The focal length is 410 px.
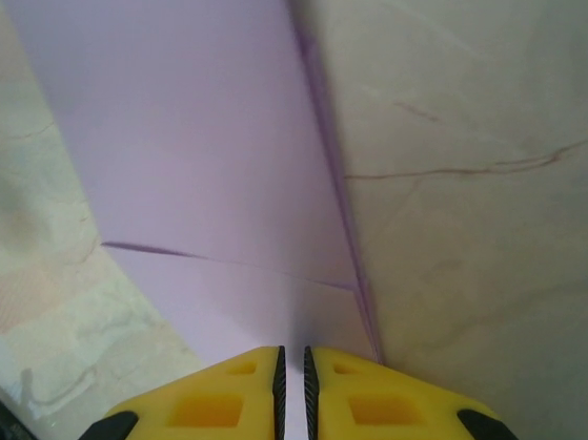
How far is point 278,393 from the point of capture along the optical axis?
0.080 meters

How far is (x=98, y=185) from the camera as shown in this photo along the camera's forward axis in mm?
125

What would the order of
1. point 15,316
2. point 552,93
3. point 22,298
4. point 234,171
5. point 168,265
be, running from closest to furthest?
point 552,93
point 234,171
point 168,265
point 22,298
point 15,316

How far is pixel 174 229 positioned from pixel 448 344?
72 millimetres

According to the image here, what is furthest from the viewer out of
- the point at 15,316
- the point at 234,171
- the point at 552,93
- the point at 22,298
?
the point at 15,316

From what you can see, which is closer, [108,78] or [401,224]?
[401,224]

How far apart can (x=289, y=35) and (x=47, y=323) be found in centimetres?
20.6

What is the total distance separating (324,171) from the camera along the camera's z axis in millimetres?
74

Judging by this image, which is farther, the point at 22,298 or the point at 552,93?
the point at 22,298

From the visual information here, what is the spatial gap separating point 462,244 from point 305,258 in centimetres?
3.2

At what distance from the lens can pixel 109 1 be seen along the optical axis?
3.57 inches

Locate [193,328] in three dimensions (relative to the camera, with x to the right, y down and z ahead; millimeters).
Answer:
(-30, 32, 122)

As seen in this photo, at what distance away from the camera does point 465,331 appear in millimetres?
70

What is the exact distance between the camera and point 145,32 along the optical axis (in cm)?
8.7

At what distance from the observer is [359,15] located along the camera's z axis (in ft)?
0.197

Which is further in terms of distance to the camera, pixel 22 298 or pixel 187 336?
pixel 22 298

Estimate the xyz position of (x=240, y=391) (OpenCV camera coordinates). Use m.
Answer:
(-0.009, 0.029, 0.070)

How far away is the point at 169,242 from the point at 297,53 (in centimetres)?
6.6

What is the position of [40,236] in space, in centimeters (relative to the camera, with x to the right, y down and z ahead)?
(-10.5, 0.7, 16.9)

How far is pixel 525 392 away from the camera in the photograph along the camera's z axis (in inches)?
2.65

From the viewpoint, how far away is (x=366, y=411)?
0.235ft

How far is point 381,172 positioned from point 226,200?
39 mm

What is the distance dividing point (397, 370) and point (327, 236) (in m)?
0.030
